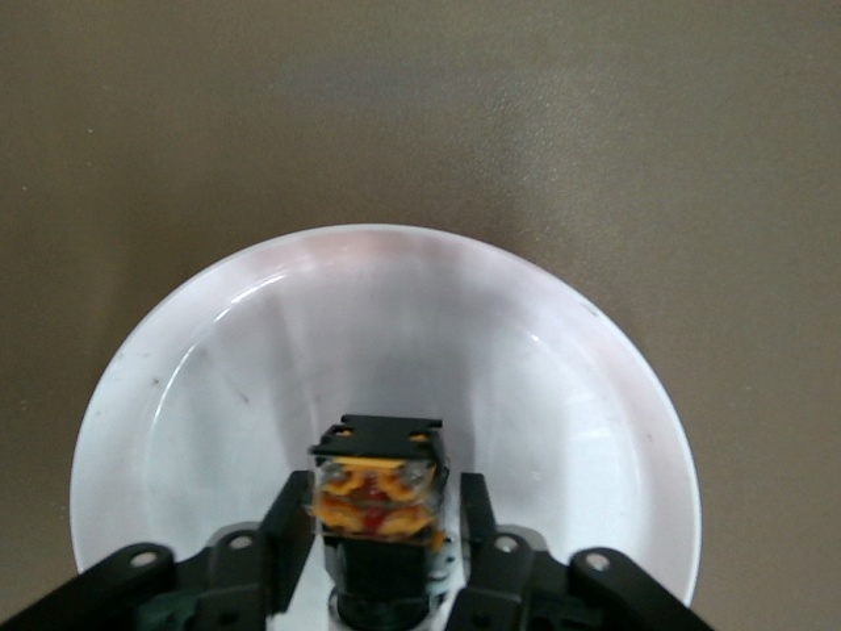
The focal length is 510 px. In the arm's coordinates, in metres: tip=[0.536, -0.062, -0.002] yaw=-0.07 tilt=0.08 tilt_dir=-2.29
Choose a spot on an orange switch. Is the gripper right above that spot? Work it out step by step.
Orange switch: pixel (379, 494)
Going straight down, the gripper lands at: (390, 502)
Error right in the image: about 0.000 m
Error up in the image: about 0.018 m
Image right, in the arm's axes = (cos(yaw), sin(yaw)) = (cos(-0.07), sin(-0.07)) = (0.998, -0.070)
Image up, in the arm's axes = (-sin(yaw), cos(yaw)) = (0.070, 0.998)
Move = error right * image right + error up * image up = 0.000 * (0.998, -0.070) + 0.018 * (0.070, 0.998) = (0.001, 0.018) m
Goal = tip + move = (0.536, -0.062) + (0.001, 0.018) = (0.537, -0.044) m
Distance to move = sqrt(0.001^2 + 0.018^2) = 0.018 m
Lined up (within 0.02 m)? 0.018 < 0.02, so yes
